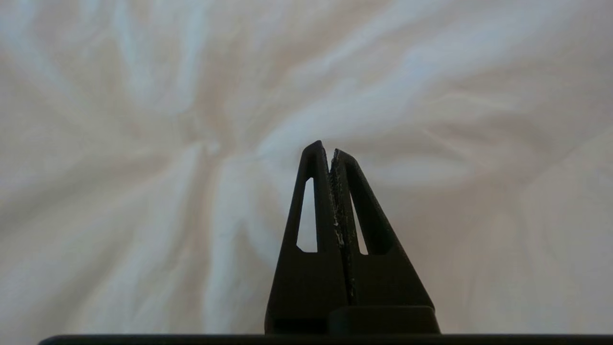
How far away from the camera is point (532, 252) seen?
0.675 ft

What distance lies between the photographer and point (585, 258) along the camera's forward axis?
0.681ft

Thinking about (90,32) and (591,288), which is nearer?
(90,32)

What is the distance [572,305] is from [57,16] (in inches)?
12.58

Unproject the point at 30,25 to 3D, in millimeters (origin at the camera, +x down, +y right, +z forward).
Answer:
(-63, -117, 131)

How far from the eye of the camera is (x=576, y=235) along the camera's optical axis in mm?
212

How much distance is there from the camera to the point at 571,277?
0.202 meters

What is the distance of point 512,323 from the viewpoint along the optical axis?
0.623 ft

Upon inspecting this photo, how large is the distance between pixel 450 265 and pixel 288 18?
17.1 cm

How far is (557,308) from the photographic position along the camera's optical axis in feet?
0.637

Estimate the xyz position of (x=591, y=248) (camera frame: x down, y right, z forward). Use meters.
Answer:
(0.050, 0.193, 0.210)

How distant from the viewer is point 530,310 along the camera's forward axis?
193 millimetres

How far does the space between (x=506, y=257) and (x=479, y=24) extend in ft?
0.480

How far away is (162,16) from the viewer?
0.137 m

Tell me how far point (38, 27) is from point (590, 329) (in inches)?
13.07

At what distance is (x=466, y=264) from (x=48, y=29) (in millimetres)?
251

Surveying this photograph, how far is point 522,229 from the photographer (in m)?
0.209

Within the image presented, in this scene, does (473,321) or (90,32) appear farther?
(473,321)

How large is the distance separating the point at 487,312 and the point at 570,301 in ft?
0.185

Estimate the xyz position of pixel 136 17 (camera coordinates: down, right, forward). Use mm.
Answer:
(-69, -76, 136)
